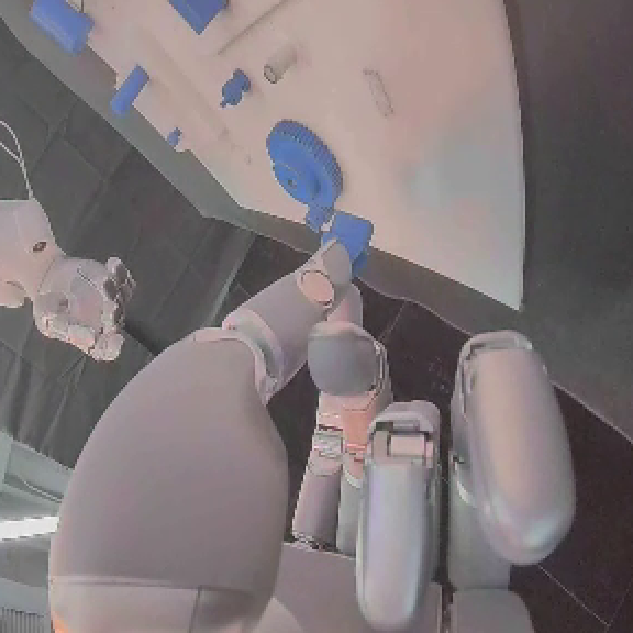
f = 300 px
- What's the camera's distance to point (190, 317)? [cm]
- 133.9 centimetres
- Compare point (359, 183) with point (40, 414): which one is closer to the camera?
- point (359, 183)
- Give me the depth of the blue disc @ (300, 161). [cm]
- 18.8 centimetres
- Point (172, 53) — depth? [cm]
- 18.5 centimetres
